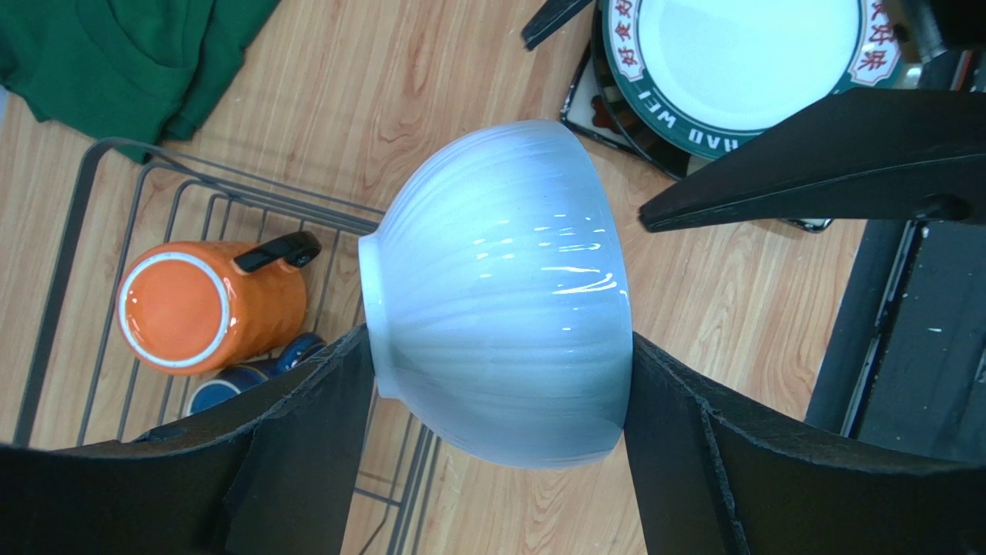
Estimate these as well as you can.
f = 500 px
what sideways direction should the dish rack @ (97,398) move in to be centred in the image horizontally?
right
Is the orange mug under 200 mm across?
yep
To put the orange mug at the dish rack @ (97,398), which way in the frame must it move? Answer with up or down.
down
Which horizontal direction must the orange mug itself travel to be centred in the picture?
right
